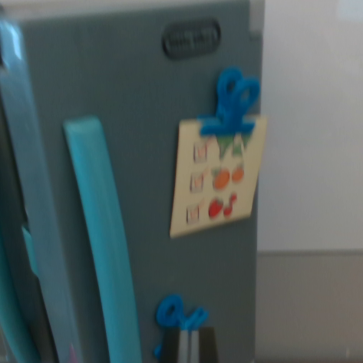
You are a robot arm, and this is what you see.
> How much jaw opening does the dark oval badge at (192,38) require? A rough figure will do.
0.02 m
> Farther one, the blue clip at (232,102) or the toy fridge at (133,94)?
the blue clip
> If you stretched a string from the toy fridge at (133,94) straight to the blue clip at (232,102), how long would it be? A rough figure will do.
0.07 m
